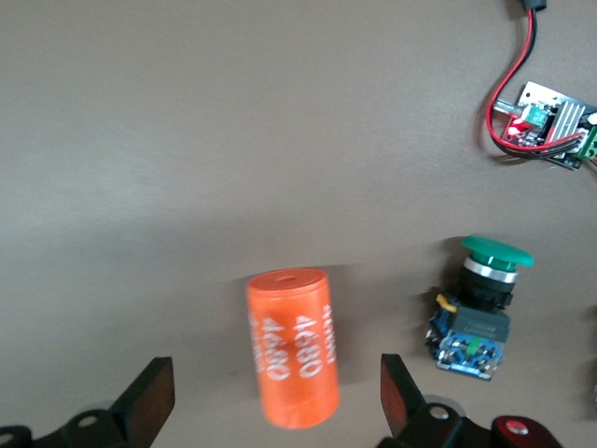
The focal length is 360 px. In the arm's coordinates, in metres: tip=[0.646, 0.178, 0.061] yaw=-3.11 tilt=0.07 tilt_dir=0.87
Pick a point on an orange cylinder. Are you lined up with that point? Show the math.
Orange cylinder: pixel (289, 299)
Going straight down, the gripper lands at: (283, 341)
Gap right in the picture ≈ 0.004 m
Gap up in the picture ≈ 0.023 m
Picture right, in the arm's axes = (cos(yaw), sin(yaw)) = (cos(-3.11), sin(-3.11)) = (-1.000, -0.032)
Picture up, in the arm's axes = (-sin(yaw), cos(yaw)) = (0.032, -1.000)
Move = gap right × picture right + gap up × picture up = 0.004 × (-1.000, -0.032) + 0.023 × (0.032, -1.000) = (-0.003, -0.023) m
Target = tip + move = (0.646, 0.178) + (-0.003, -0.023) = (0.643, 0.155) m
Distance to move = √((-0.003)² + (-0.023)²) = 0.023 m
Lined up (within 0.02 m)? 0.023 ≥ 0.02, so no
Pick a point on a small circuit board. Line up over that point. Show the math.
Small circuit board: pixel (550, 116)
Going straight down, the gripper lands at: (283, 341)
Gap right in the picture ≈ 0.151 m
Gap up in the picture ≈ 0.116 m
Picture right, in the arm's axes = (cos(yaw), sin(yaw)) = (cos(-3.11), sin(-3.11)) = (-1.000, -0.032)
Picture up, in the arm's axes = (-sin(yaw), cos(yaw)) = (0.032, -1.000)
Move = gap right × picture right + gap up × picture up = 0.151 × (-1.000, -0.032) + 0.116 × (0.032, -1.000) = (-0.147, -0.121) m
Target = tip + move = (0.646, 0.178) + (-0.147, -0.121) = (0.499, 0.057) m
Distance to move = √((-0.147)² + (-0.121)²) = 0.190 m
Already lined up (within 0.02 m)? 0.190 ≥ 0.02, so no
